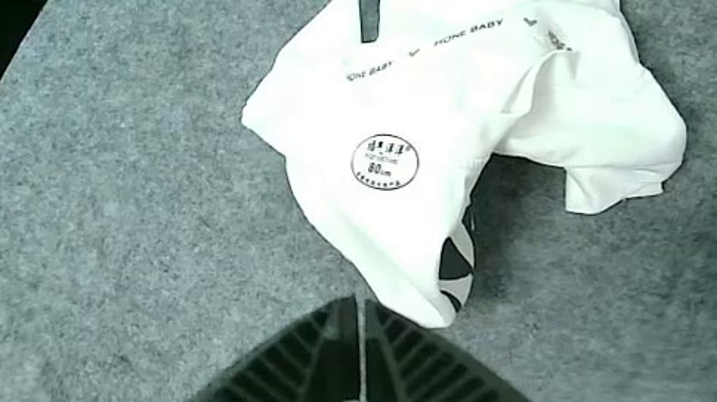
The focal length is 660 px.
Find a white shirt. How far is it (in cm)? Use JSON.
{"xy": [463, 96], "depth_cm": 25.4}
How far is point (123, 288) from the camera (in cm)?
35.4
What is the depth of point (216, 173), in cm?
35.3
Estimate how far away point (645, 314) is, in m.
0.289
